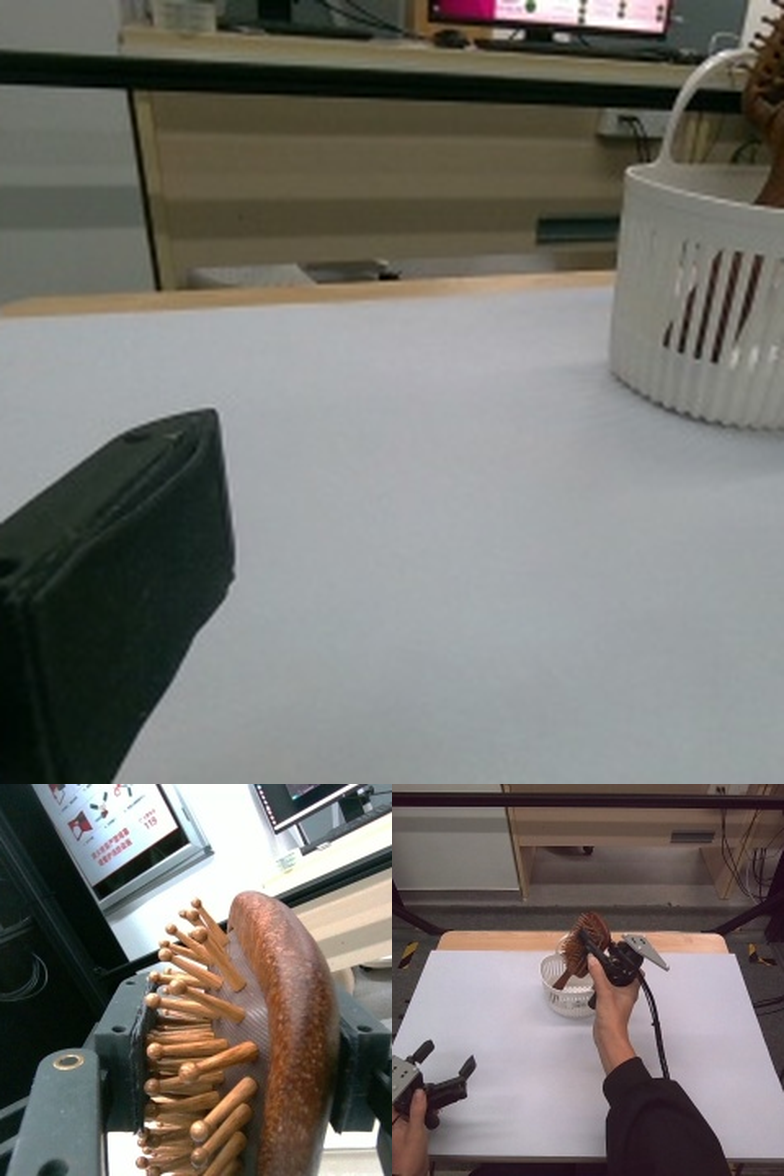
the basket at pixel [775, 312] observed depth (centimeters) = 28
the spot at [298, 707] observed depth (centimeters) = 18
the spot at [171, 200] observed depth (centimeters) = 138
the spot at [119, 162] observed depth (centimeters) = 131
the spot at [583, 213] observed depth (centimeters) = 160
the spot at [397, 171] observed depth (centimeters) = 145
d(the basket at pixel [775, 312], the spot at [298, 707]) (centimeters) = 23
